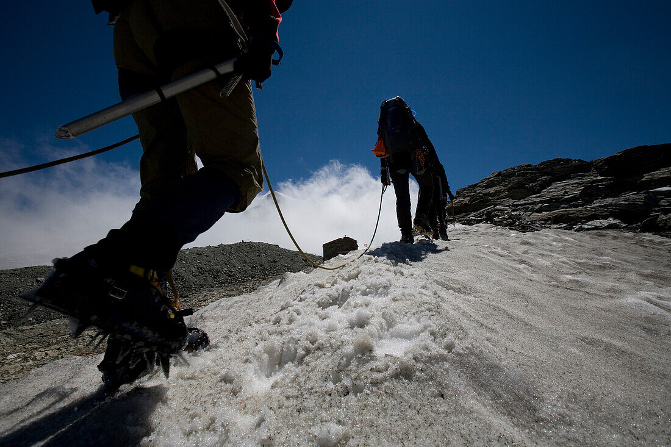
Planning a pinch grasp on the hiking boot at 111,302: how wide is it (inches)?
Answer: about 5.2in
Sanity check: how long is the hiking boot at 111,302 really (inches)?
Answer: about 11.8in
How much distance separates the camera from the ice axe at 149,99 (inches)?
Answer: about 30.5in
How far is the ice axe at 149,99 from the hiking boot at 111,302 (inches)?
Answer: about 18.0in
